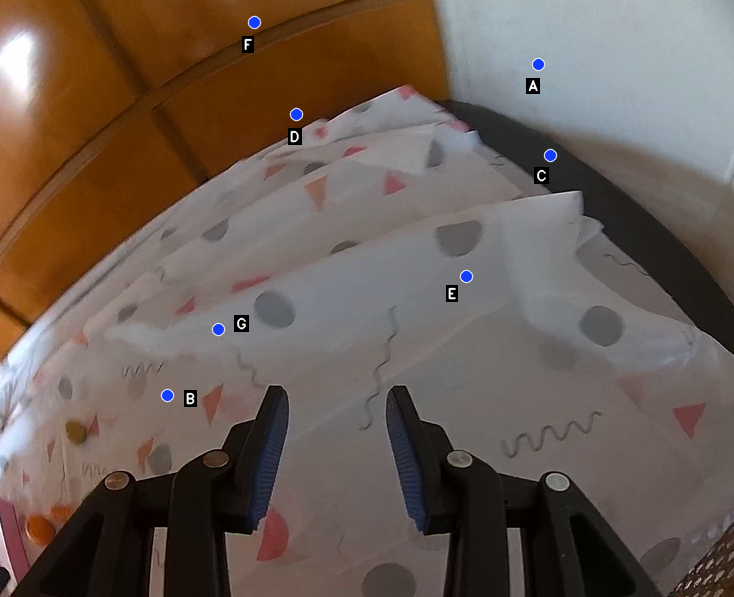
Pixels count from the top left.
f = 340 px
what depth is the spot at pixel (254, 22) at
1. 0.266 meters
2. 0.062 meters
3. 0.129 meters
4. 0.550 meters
1
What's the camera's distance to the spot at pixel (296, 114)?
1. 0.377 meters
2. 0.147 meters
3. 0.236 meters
1
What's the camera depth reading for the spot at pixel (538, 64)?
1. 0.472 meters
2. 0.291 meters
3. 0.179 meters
2
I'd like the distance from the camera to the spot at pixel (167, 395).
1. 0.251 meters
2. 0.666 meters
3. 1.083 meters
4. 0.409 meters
1
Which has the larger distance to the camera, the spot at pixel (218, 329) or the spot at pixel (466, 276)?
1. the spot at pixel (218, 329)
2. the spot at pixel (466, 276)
1
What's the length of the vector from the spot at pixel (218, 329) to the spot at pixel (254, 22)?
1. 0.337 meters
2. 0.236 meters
1
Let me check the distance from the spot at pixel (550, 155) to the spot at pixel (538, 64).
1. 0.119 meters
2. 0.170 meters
1
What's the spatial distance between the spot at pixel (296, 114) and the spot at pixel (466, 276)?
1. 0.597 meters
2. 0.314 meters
2
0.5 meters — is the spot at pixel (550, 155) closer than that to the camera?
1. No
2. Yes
2
